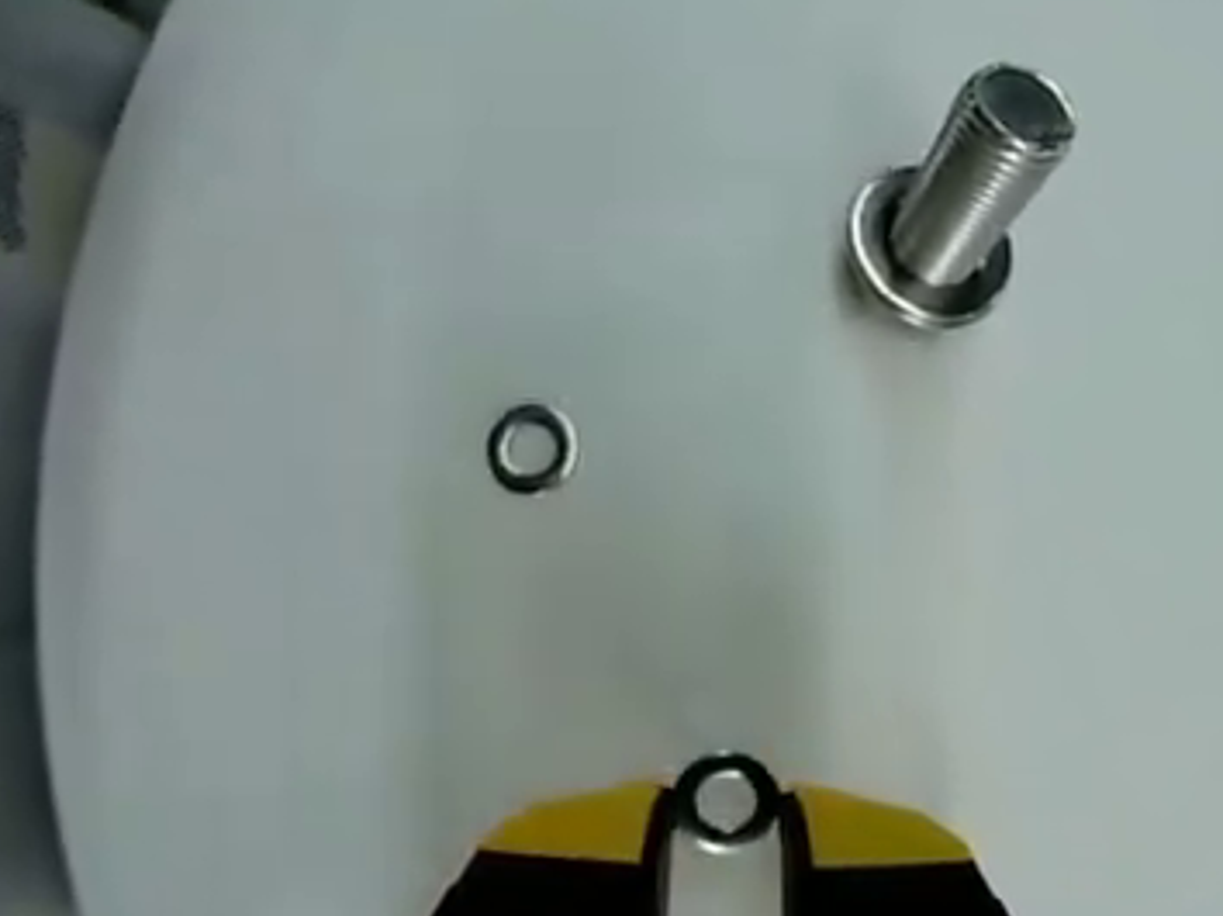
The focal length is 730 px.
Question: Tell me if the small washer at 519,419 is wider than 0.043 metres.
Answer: no

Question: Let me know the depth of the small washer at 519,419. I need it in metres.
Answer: About 0.153 metres from the camera.

